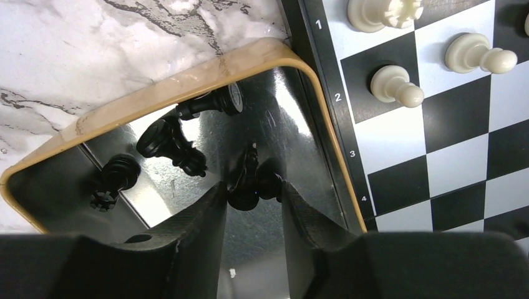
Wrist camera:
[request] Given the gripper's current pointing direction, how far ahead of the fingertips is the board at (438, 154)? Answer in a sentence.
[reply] The board at (438, 154) lies ahead of the gripper tips, along the gripper axis, by 0.3 in.
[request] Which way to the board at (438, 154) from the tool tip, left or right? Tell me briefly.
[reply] Measured against the claw, the board at (438, 154) lies right.
